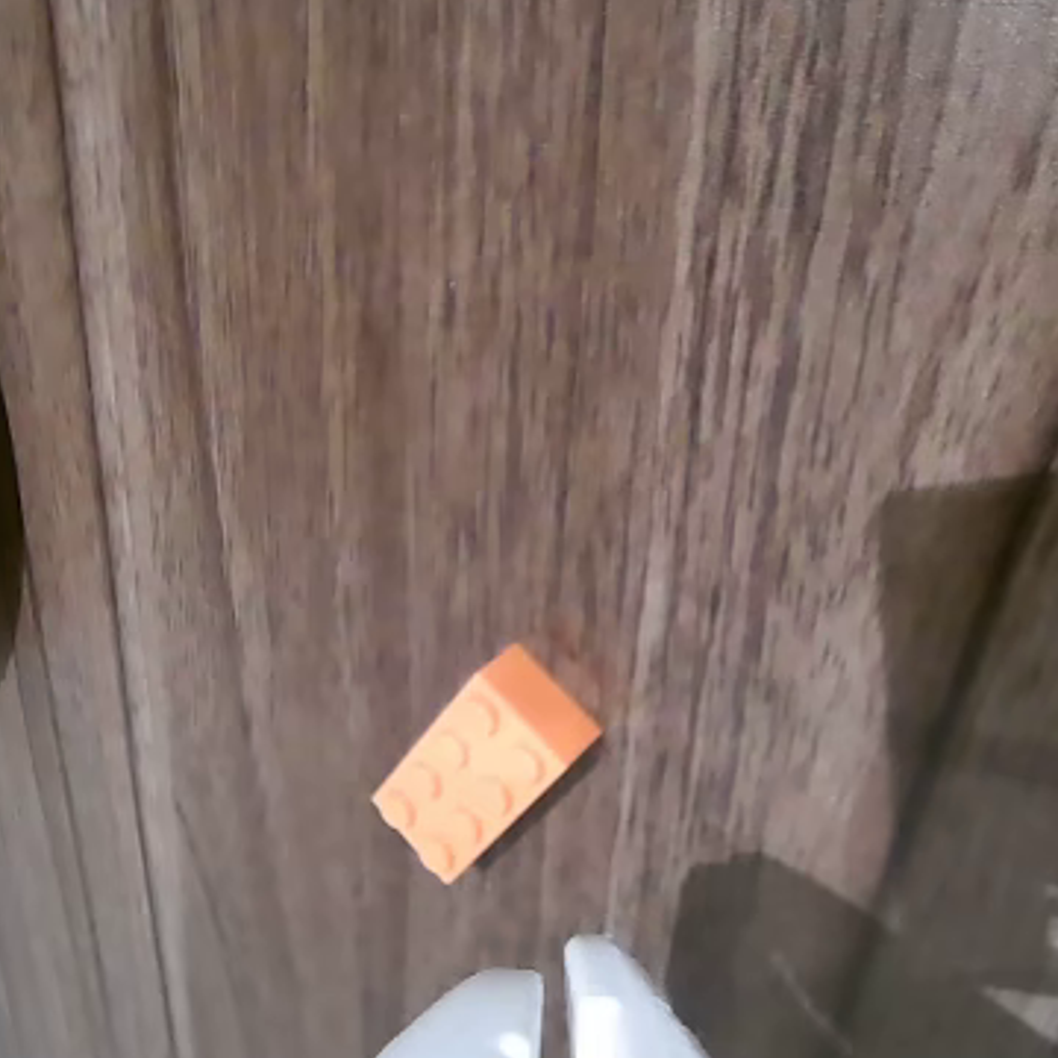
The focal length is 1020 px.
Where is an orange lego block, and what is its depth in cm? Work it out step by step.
Position in the image: (501, 745)
Edges: (438, 721), (525, 809)
Size in the image = sqrt((525 - 438)^2 + (809 - 721)^2) = 124 px
True size ≈ 1.6 cm
Distance from the camera = focal length * true size / size in the image = 1020 * 1.6 / 124 = 13.2 cm
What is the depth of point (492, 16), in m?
0.111
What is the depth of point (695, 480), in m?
0.115
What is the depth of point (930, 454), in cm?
9.9
